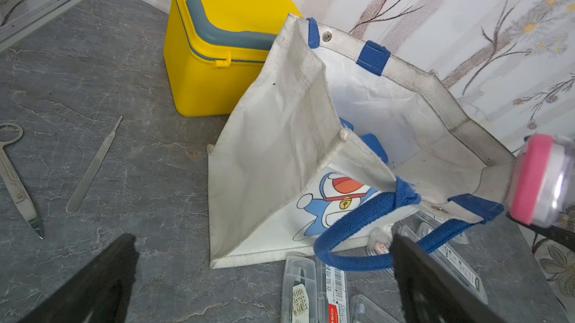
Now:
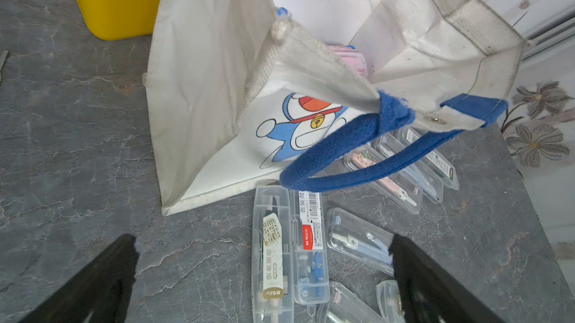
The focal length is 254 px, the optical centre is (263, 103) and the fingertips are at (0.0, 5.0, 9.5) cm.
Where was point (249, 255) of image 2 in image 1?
out of view
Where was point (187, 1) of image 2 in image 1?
[260, 99]
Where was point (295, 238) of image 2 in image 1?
[322, 316]
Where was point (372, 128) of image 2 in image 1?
[391, 202]
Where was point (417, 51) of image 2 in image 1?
[430, 154]
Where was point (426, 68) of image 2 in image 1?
[438, 169]
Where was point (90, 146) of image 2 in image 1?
[164, 197]
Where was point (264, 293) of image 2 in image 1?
out of view
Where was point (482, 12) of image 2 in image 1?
[479, 131]
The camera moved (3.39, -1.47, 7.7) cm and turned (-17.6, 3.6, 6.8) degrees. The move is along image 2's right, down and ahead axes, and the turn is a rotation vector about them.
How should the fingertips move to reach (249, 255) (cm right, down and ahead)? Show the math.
Same point in image 1: out of view, so can't triangulate
Depth by eye ≈ 26.5 cm
Right of the camera ≈ -1.5 cm
Down from the camera ≈ 14.9 cm
From the fingertips = (right, down, depth) − fingertips = (-1.5, 14.9, 26.5) − (0.0, 5.0, 9.5) = (-1.5, 9.9, 17.0) cm
Between the fingers? no
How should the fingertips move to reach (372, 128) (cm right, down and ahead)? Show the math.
Same point in image 1: (391, 202)
Lens distortion: small, but non-square pixels can throw off triangulation
Depth by eye ≈ 12.4 cm
Right of the camera = (x − centre x) × depth / focal length = (372 − 263) × 12.4 / 254 = 5.3 cm
Down from the camera = (y − centre y) × depth / focal length = (128 − 103) × 12.4 / 254 = 1.2 cm
From the fingertips = (right, down, depth) − fingertips = (5.3, 1.2, 12.4) − (0.0, 5.0, 9.5) = (5.3, -3.8, 2.9) cm
Between the fingers? no
